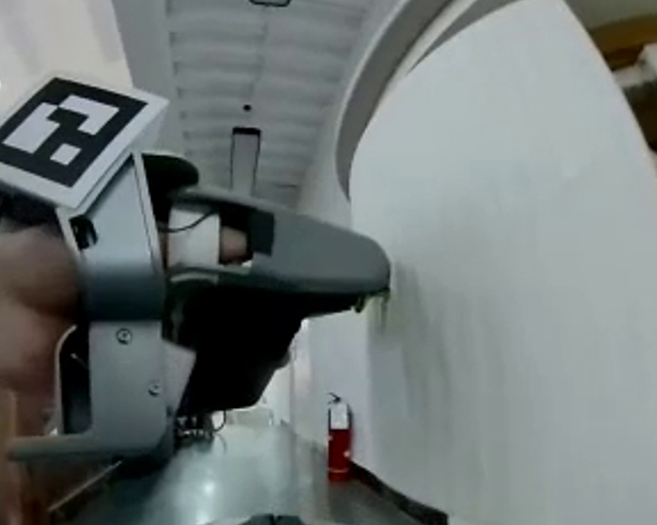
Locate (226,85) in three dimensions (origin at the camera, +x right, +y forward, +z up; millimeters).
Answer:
(-703, 2453, 1326)

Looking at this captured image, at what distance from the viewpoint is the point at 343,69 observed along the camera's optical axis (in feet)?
7.964

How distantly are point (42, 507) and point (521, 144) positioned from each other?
3.658 ft

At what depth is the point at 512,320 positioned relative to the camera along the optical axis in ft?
0.440

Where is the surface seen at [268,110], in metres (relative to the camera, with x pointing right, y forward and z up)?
(-0.455, 2.750, 1.228)

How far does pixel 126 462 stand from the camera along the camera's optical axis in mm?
1574

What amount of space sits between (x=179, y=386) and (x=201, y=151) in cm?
335.9

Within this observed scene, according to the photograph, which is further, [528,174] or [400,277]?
[400,277]

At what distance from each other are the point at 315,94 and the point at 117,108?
2792 millimetres

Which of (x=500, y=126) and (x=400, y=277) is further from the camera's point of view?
(x=400, y=277)

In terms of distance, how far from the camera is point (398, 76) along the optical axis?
0.238 meters

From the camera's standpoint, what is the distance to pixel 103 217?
0.117m

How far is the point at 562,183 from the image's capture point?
13.3 cm

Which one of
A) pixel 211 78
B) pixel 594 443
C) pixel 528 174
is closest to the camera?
pixel 594 443

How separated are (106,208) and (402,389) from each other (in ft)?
0.513

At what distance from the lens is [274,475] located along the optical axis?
5.826ft

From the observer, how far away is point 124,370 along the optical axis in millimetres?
111

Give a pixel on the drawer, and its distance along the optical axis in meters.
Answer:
[528,279], 0.134 meters
